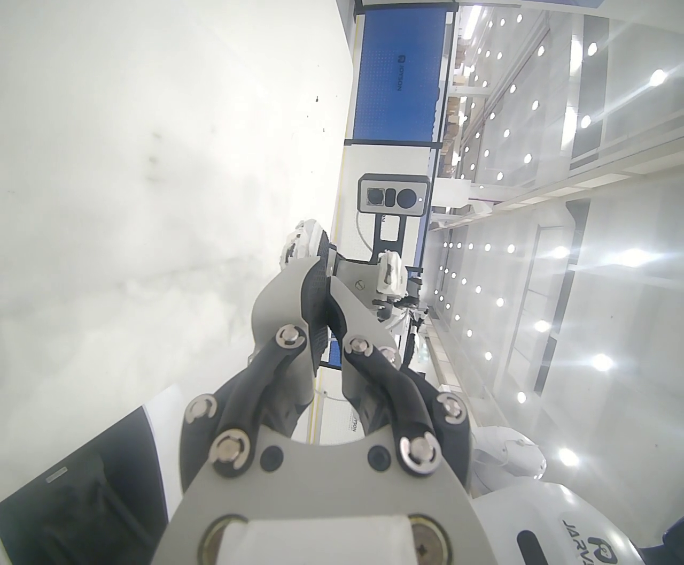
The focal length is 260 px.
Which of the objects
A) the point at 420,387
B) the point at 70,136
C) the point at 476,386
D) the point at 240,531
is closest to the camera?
the point at 240,531

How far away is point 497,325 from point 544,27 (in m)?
5.244

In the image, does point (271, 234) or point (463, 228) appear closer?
point (271, 234)

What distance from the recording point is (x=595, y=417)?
3.264 metres

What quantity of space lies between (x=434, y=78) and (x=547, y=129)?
2842mm

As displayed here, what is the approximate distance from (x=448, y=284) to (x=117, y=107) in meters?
7.299

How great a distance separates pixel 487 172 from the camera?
5.428 meters

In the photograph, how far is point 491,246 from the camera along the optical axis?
5.539 metres

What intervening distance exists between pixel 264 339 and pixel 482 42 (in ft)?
24.105

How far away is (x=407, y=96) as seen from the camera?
2685mm

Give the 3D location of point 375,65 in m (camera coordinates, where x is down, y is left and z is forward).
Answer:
(-2.391, -0.486, 2.713)

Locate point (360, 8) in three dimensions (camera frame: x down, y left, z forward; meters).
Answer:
(-3.009, -0.315, 2.618)

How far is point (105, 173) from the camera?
15.0 cm

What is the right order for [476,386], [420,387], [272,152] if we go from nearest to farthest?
[420,387], [272,152], [476,386]

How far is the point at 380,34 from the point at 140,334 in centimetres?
374.6

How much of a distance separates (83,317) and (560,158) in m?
5.553

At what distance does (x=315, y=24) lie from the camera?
38.8cm

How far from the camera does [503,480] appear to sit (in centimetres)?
41.4

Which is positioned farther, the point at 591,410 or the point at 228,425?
the point at 591,410

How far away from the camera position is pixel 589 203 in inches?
141.80

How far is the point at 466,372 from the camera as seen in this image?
5834 mm

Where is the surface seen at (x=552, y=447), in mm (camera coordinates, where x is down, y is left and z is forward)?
(2650, -3542, 3820)

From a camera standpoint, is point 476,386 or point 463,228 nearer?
point 476,386
